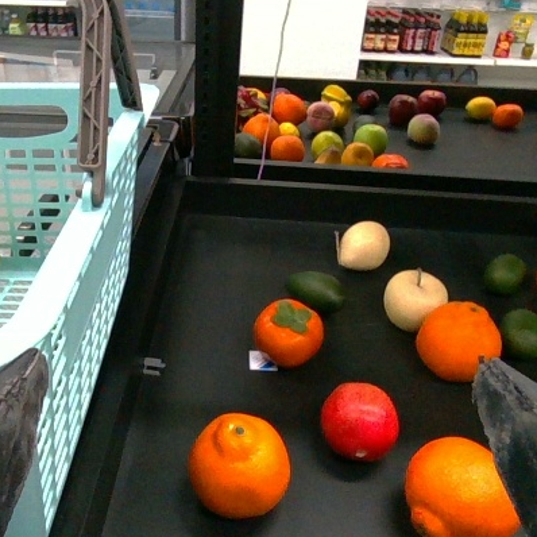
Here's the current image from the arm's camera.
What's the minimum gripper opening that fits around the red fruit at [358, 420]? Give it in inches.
Probably around 3.2 in.
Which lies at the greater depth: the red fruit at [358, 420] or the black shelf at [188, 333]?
The more distant is the black shelf.
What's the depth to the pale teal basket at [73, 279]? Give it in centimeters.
The depth is 21.9 cm.
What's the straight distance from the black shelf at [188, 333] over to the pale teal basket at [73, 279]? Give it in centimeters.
Approximately 52.3 cm.
